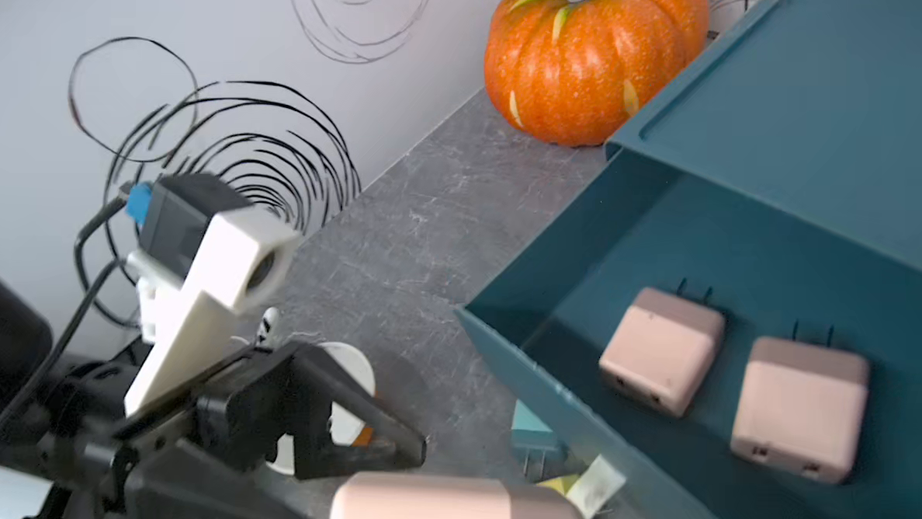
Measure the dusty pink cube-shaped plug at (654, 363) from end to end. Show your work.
True size ≈ 4.9 cm
Opposite edges: (637, 399), (686, 300)
Size in the image = sqrt((686 - 637)^2 + (399 - 300)^2) = 110 px
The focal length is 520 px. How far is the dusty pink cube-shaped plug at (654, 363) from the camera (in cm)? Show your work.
Distance = focal length * true size / size in the image = 520 * 4.9 / 110 = 23.2 cm
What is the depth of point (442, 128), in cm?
70.0
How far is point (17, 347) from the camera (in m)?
0.206
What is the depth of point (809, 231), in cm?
26.6
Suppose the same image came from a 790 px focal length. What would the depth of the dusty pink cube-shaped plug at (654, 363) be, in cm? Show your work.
Distance = focal length * true size / size in the image = 790 * 4.9 / 110 = 35.2 cm
